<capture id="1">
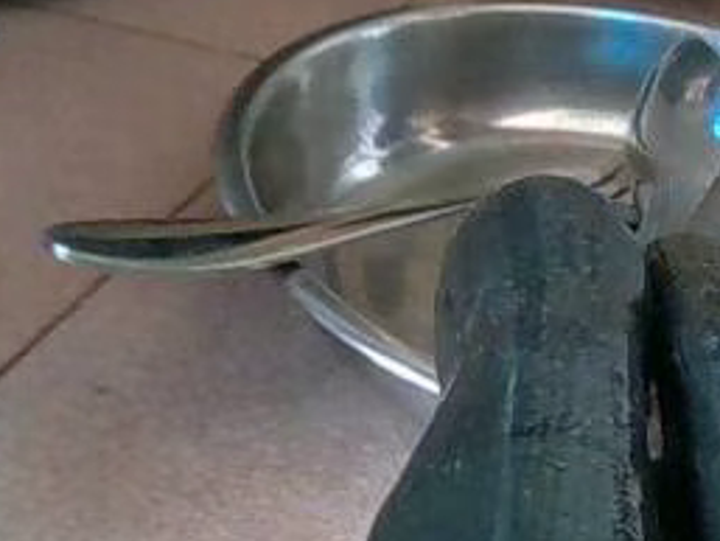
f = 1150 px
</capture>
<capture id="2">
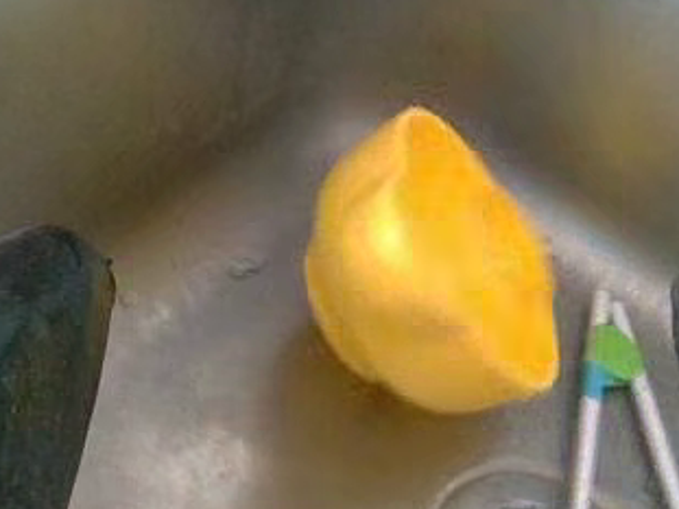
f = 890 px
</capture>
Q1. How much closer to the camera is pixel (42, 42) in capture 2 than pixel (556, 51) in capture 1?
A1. 1.4 in

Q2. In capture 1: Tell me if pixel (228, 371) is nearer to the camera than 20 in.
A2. yes

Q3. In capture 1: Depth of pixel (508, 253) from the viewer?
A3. 3.3 in

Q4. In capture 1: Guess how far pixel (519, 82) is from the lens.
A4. 10.3 in

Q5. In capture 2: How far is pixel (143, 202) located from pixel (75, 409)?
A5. 9.1 in

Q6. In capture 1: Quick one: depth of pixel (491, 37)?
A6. 10.2 in

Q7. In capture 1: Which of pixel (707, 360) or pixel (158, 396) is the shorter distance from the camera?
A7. pixel (707, 360)

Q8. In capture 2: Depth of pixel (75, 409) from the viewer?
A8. 3.3 in

